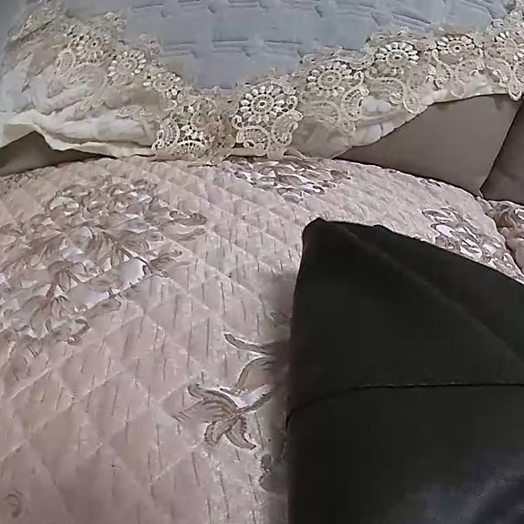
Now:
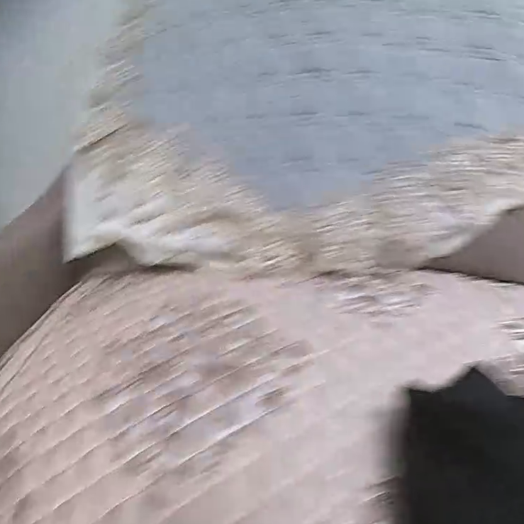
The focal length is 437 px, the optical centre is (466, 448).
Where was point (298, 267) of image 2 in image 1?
[212, 150]
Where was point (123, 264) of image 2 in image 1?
[36, 158]
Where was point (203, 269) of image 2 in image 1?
[114, 156]
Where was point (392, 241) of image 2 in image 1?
[315, 124]
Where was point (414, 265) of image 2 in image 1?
[336, 154]
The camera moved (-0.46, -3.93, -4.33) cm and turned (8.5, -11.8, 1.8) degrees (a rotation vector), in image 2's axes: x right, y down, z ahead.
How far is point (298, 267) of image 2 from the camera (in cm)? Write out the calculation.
Same point in image 1: (212, 150)
Lens distortion: too large to triangulate
Depth by eye ≈ 43.7 cm
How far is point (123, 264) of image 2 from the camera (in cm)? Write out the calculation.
Same point in image 1: (36, 158)
Lens distortion: too large to triangulate
Depth by eye ≈ 38.6 cm
